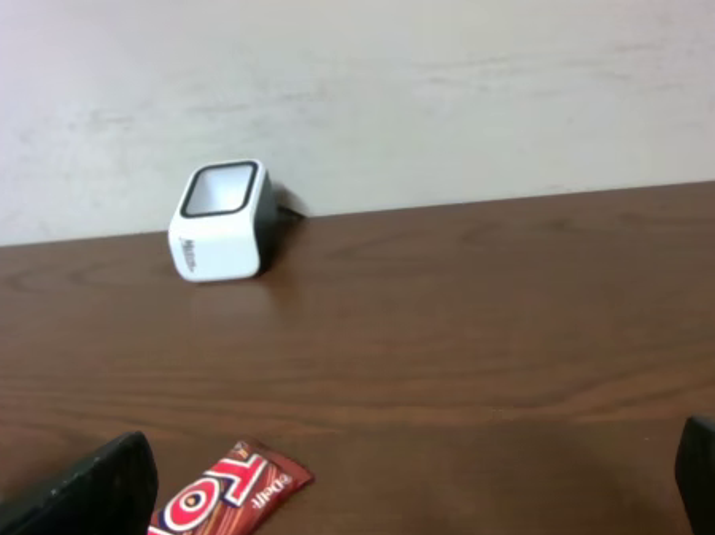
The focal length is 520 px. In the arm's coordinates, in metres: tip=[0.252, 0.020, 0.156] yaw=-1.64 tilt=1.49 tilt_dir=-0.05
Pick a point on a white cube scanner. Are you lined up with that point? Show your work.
White cube scanner: at (223, 230)
Going straight down, the gripper lands: below the picture
Error right in the picture ≈ -0.185 m
Error up in the picture ≈ 0.364 m
Picture right, in the arm's axes = (cos(yaw), sin(yaw)) = (cos(-1.64), sin(-1.64)) = (-0.069, -0.998)
Picture up, in the arm's axes = (-sin(yaw), cos(yaw)) = (0.998, -0.069)
Move = error right × picture right + error up × picture up = -0.185 × (-0.069, -0.998) + 0.364 × (0.998, -0.069) = (0.376, 0.160) m
Goal = tip + move = (0.252, 0.020) + (0.376, 0.160) = (0.628, 0.180) m
Distance to move = √(0.376² + 0.160²) = 0.409 m
Lined up (within 0.02 m)? 0.409 ≥ 0.02, so no
